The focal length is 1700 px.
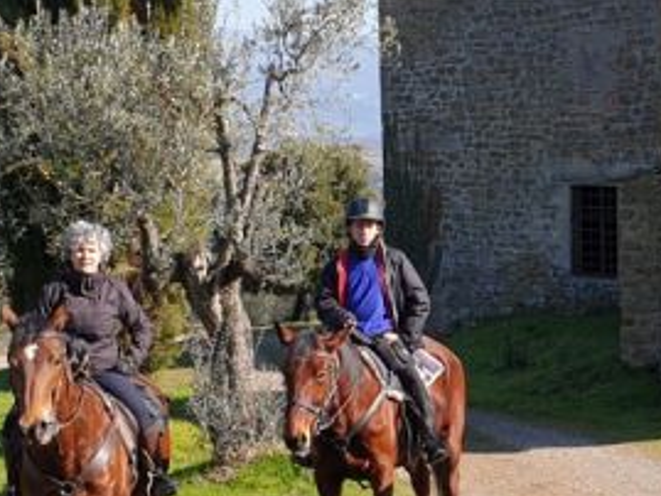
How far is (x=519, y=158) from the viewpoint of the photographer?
26.4m

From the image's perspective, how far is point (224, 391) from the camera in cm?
1599

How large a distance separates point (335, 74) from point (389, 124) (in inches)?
483

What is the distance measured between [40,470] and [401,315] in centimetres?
286

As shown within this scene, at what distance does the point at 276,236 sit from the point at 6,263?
318 centimetres

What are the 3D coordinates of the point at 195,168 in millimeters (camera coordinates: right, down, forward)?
(-1225, -728, 16153)

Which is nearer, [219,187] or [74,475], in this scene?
[74,475]

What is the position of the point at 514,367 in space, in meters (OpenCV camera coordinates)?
(2.49, 1.61, 22.94)

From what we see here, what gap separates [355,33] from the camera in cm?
1606

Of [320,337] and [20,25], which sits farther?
[20,25]

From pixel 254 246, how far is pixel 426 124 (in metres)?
12.1

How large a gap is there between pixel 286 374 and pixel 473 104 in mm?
17345

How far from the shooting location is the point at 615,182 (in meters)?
25.0

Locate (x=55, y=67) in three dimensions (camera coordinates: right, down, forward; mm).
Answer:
(-2440, -1609, 15956)

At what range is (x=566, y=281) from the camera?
26.1 meters

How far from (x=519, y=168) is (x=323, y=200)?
3.12 metres

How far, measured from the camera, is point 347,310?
11.3 metres

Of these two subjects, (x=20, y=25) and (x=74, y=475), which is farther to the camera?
(x=20, y=25)

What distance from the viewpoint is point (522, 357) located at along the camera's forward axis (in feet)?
76.1

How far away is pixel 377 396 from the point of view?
1066 centimetres

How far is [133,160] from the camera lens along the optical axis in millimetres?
15821
